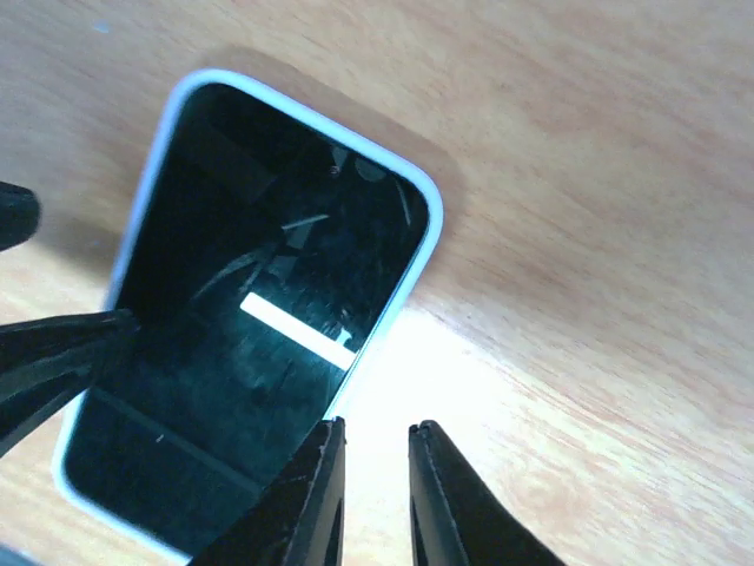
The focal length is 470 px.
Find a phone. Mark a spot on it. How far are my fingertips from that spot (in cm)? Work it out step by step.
Where the fingertips would meet: at (376, 444), depth ≈ 9.5 cm
Phone: at (280, 236), depth ≈ 12.1 cm
Ahead = object depth - fingertip depth = 12.1 - 9.5 = 2.6 cm
Right of the fingertips ≈ -2.5 cm
Down from the fingertips ≈ -4.5 cm
Straight-line distance = sqrt(ahead^2 + right^2 + down^2) = sqrt(2.6^2 + (-2.5)^2 + (-4.5)^2) = 5.8 cm
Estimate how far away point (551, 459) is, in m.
0.140
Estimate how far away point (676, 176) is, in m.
0.113
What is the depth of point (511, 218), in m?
0.122
